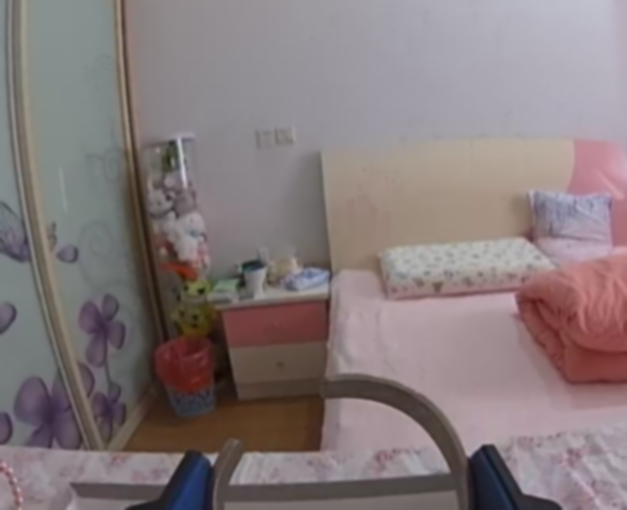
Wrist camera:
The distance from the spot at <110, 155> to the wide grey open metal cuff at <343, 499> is 2.03 m.
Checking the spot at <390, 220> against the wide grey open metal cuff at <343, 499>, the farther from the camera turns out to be the spot at <390, 220>.
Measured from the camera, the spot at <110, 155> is 2.00 m away.
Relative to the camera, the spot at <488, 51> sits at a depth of 2.04 m.
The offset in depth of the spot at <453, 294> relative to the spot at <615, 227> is -0.27 m.
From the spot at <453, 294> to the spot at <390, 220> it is 0.54 m.
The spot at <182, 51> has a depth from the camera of 2.13 m.
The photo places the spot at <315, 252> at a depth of 2.27 m.
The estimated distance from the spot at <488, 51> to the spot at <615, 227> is 1.01 m.
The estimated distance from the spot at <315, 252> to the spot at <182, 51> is 1.17 m.
